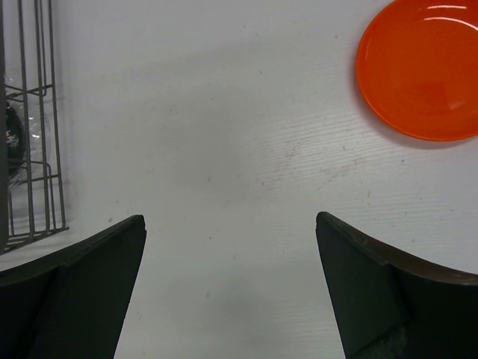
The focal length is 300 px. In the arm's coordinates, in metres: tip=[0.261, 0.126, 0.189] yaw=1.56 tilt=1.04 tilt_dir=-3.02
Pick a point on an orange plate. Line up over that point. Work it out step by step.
Orange plate: at (417, 63)
Spot straight below the gripper: (270, 222)
Error right in the image ≈ 0.148 m
Error up in the image ≈ 0.151 m
Image right, in the arm's axes = (cos(yaw), sin(yaw)) = (cos(1.56), sin(1.56)) = (0.011, 1.000)
Image up, in the arm's axes = (-sin(yaw), cos(yaw)) = (-1.000, 0.011)
Move = error right * image right + error up * image up = 0.148 * (0.011, 1.000) + 0.151 * (-1.000, 0.011) = (-0.149, 0.150) m
Target = tip + move = (0.261, 0.126) + (-0.149, 0.150) = (0.112, 0.276) m
Length of the move = sqrt((-0.149)^2 + 0.150^2) = 0.211 m
Lined up before moving (within 0.02 m)? 0.211 >= 0.02, so no
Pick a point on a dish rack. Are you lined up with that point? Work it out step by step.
Dish rack: at (32, 197)
Spot straight below the gripper: (270, 222)
Error right in the image ≈ -0.284 m
Error up in the image ≈ 0.033 m
Image right, in the arm's axes = (cos(yaw), sin(yaw)) = (cos(1.56), sin(1.56)) = (0.011, 1.000)
Image up, in the arm's axes = (-sin(yaw), cos(yaw)) = (-1.000, 0.011)
Move = error right * image right + error up * image up = -0.284 * (0.011, 1.000) + 0.033 * (-1.000, 0.011) = (-0.036, -0.284) m
Target = tip + move = (0.261, 0.126) + (-0.036, -0.284) = (0.225, -0.158) m
Length of the move = sqrt((-0.036)^2 + (-0.284)^2) = 0.286 m
Lined up (within 0.02 m)? 0.286 >= 0.02, so no
